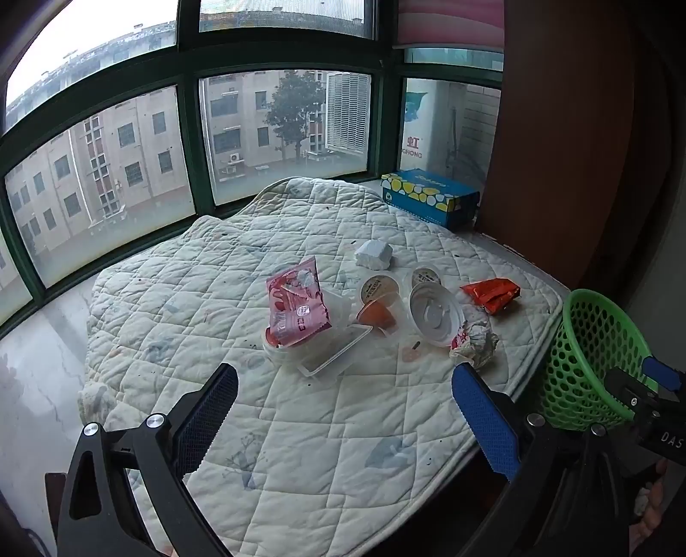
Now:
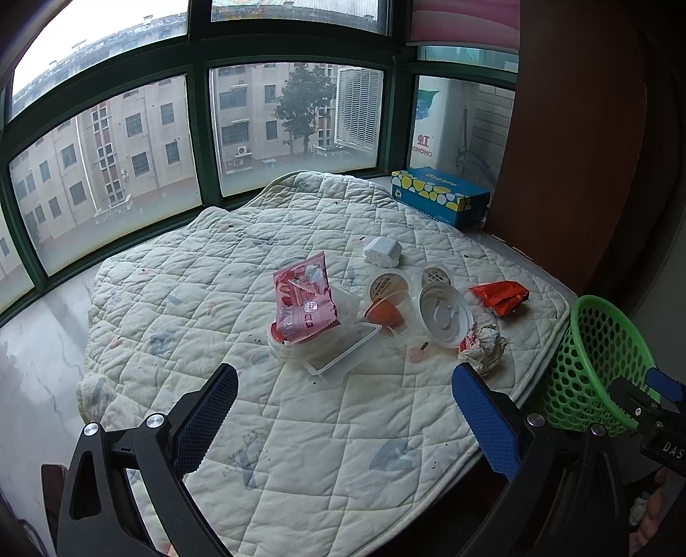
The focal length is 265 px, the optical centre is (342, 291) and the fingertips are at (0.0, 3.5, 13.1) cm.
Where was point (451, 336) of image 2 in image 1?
[443, 335]
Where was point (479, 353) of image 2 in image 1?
[470, 350]
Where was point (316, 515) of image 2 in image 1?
[314, 513]
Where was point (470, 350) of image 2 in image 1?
[461, 347]
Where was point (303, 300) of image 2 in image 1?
[296, 305]
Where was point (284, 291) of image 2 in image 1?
[277, 296]
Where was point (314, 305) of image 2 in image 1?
[306, 309]
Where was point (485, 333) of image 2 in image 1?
[476, 330]
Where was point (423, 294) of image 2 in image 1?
[413, 295]
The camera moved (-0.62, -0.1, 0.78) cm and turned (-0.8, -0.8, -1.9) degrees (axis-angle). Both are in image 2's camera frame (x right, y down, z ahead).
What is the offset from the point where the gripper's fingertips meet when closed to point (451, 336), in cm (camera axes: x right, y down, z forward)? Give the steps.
Same point in image 1: (443, 335)
Lens distortion: small
Without the rotation = (443, 335) rotated by (0.8, 0.8, 1.9) degrees = (446, 335)
Parallax in x = 446 - 451 = -5 px, too small to triangulate
Estimated depth: about 33.2 cm
Right of the camera: about 14.7 cm
Down from the camera: about 6.1 cm
Offset = (right, down, depth) - fingertips = (14.7, 6.1, 33.2) - (0.0, 3.5, 13.1) = (14.7, 2.6, 20.1) cm
Is that point where the fingertips would close? no
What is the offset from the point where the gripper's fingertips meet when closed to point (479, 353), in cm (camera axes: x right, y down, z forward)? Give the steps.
Same point in image 1: (470, 350)
Lens distortion: too large to triangulate
Estimated depth: about 26.2 cm
Right of the camera: about 15.5 cm
Down from the camera: about 6.9 cm
Offset = (right, down, depth) - fingertips = (15.5, 6.9, 26.2) - (0.0, 3.5, 13.1) = (15.5, 3.4, 13.1) cm
Is that point where the fingertips would close? no
